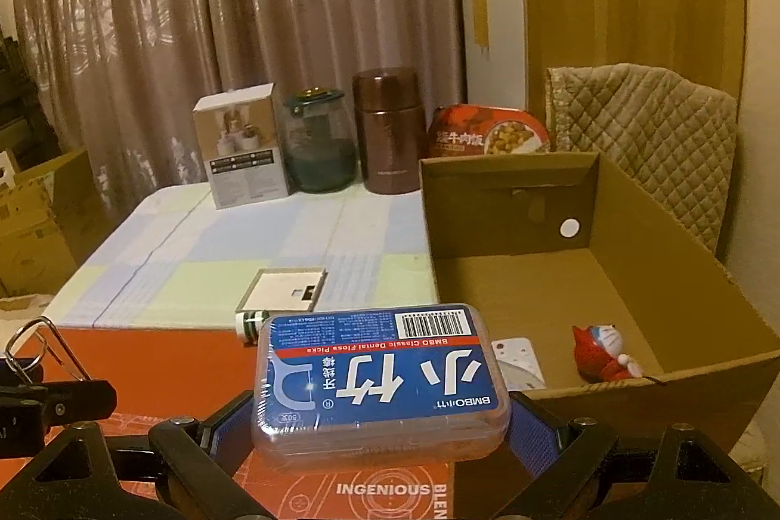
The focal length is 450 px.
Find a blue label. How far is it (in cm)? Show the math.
Pixel: (382, 364)
Edge pixels: (265, 374), (485, 358)
Apparent span = sqrt((485 - 265)^2 + (374 - 358)^2) = 221 px
Real span ≈ 6.7 cm
Distance from the camera = focal length * real span / apparent span = 450 * 6.7 / 221 = 13.6 cm
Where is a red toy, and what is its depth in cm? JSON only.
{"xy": [600, 361], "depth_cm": 33.0}
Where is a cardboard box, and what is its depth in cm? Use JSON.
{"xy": [634, 272], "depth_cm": 40.2}
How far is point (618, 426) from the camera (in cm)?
20.7
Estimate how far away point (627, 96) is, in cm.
64.2
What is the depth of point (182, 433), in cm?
8.7
